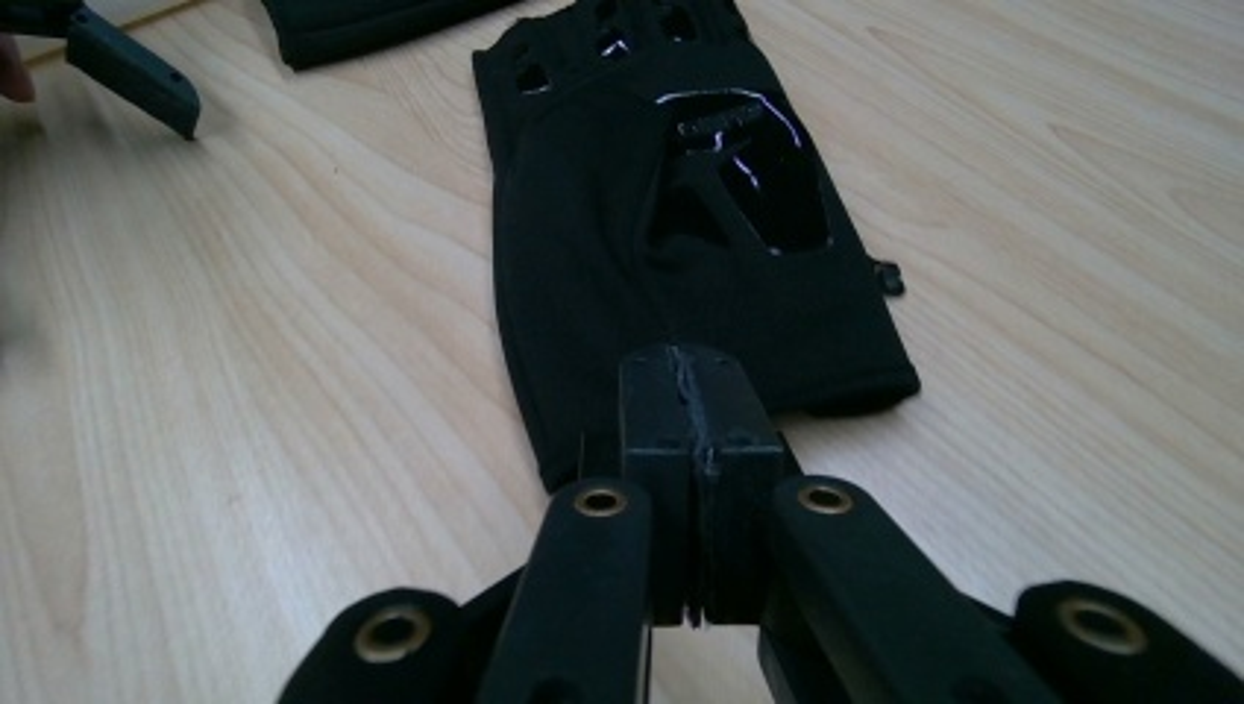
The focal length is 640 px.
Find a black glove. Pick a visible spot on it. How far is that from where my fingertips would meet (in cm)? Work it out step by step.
Where the fingertips would meet: pixel (671, 388), depth ≈ 11.2 cm
Black glove: pixel (676, 236), depth ≈ 17.6 cm
Ahead = object depth - fingertip depth = 17.6 - 11.2 = 6.4 cm
Right of the fingertips ≈ 0.6 cm
Down from the fingertips ≈ -3.8 cm
Straight-line distance = sqrt(ahead^2 + right^2 + down^2) = sqrt(6.4^2 + 0.6^2 + (-3.8)^2) = 7.5 cm
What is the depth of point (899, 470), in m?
0.146
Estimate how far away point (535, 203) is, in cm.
18.0
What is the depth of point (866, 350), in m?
0.151
